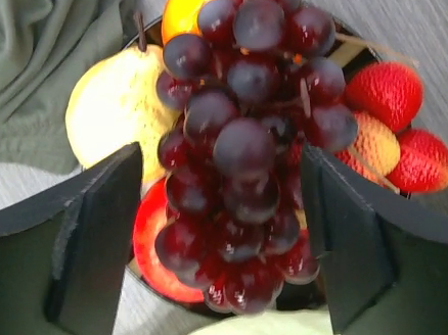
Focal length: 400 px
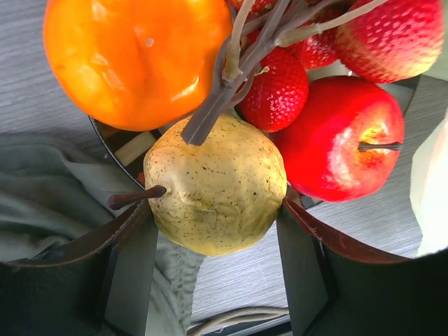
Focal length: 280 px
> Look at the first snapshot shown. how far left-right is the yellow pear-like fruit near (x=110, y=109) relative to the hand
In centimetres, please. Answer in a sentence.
For the fingers to line up with the yellow pear-like fruit near (x=110, y=109), the hand should shift 5.9 centimeters left.
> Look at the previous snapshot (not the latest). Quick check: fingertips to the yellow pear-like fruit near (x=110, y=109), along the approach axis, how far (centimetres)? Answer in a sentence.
In the gripper's forward direction, the gap from the tips to the yellow pear-like fruit near (x=110, y=109) measures 5.0 centimeters.
